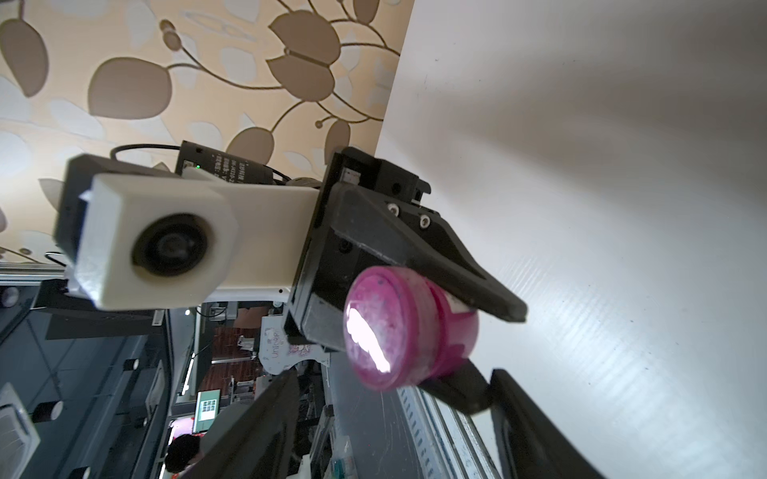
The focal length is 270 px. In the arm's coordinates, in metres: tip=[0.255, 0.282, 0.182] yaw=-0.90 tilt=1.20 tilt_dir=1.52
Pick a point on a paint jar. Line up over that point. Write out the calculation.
Paint jar: pixel (411, 330)
Going straight down, the gripper lands at: (630, 348)
Error right in the image ≈ 0.025 m (as if seen from straight overhead; perspective puts the point's pixel left of the landing spot)
Error up in the image ≈ 0.021 m
Image right, in the arm's axes = (cos(yaw), sin(yaw)) = (cos(-0.90), sin(-0.90)) = (0.622, -0.783)
Image up, in the arm's axes = (-sin(yaw), cos(yaw)) = (0.783, 0.622)
Move = error right · image right + error up · image up = 0.025 · (0.622, -0.783) + 0.021 · (0.783, 0.622) = (0.032, -0.007) m
New position = tip + move = (0.255, 0.282) + (0.032, -0.007) = (0.287, 0.275) m
Length of the move = √(0.032² + (-0.007)²) = 0.033 m
Lined up before moving (within 0.02 m)? 0.033 ≥ 0.02, so no
